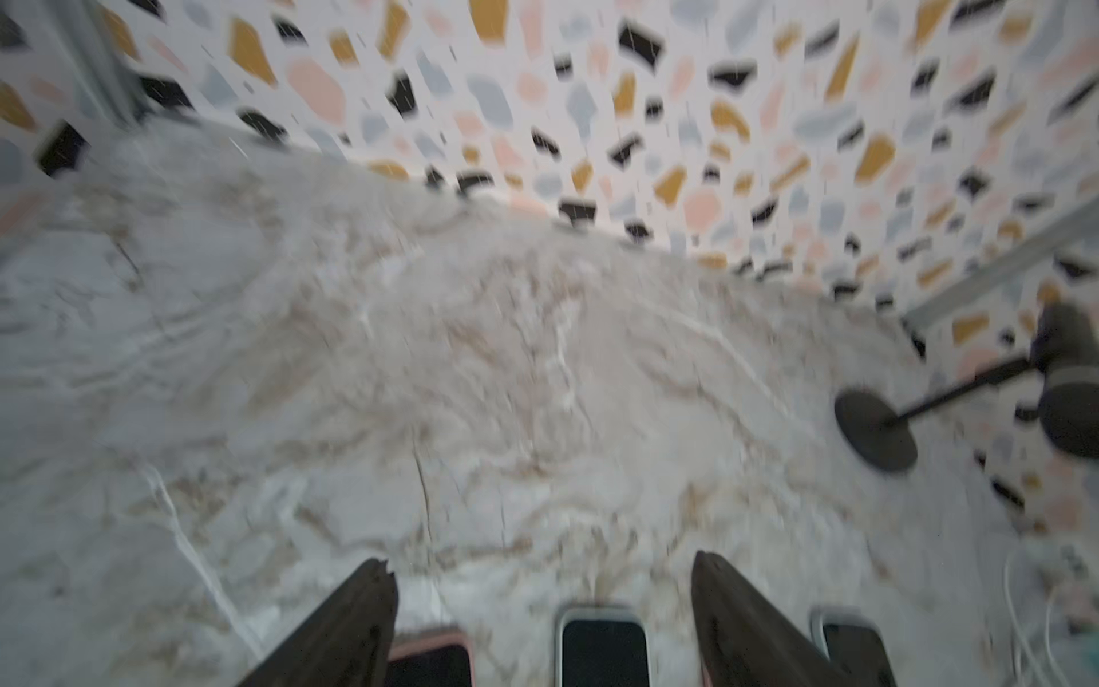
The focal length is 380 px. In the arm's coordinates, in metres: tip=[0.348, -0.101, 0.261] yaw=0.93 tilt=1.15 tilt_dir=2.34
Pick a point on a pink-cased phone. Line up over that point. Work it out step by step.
Pink-cased phone: pixel (427, 660)
Spot straight below the gripper: (433, 637)
Offset right in the image ≈ -0.003 m
Offset up in the image ≈ -0.013 m
Image right, in the arm's axes = (cos(yaw), sin(yaw)) = (cos(0.93), sin(0.93)) = (0.598, 0.802)
Image up, in the arm's axes = (-sin(yaw), cos(yaw)) = (-0.802, 0.598)
Move = offset right × image right + offset up × image up = -0.003 × (0.598, 0.802) + (-0.013) × (-0.802, 0.598) = (0.009, -0.010) m
Target = tip + move = (0.348, -0.101) + (0.009, -0.010) = (0.357, -0.111) m
Length of the move = √(0.009² + (-0.010)²) = 0.013 m
Lined up before the move (within 0.02 m)? 0.013 < 0.02, so yes
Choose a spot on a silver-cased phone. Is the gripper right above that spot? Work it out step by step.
Silver-cased phone: pixel (603, 648)
Spot straight below the gripper: (433, 637)
Offset right in the image ≈ 0.126 m
Offset up in the image ≈ -0.006 m
Image right, in the arm's axes = (cos(yaw), sin(yaw)) = (cos(0.93), sin(0.93)) = (0.598, 0.802)
Image up, in the arm's axes = (-sin(yaw), cos(yaw)) = (-0.802, 0.598)
Move = offset right × image right + offset up × image up = 0.126 × (0.598, 0.802) + (-0.006) × (-0.802, 0.598) = (0.080, 0.097) m
Target = tip + move = (0.348, -0.101) + (0.080, 0.097) = (0.428, -0.004) m
Length of the move = √(0.080² + 0.097²) = 0.126 m
Lined up (within 0.02 m)? 0.126 ≥ 0.02, so no
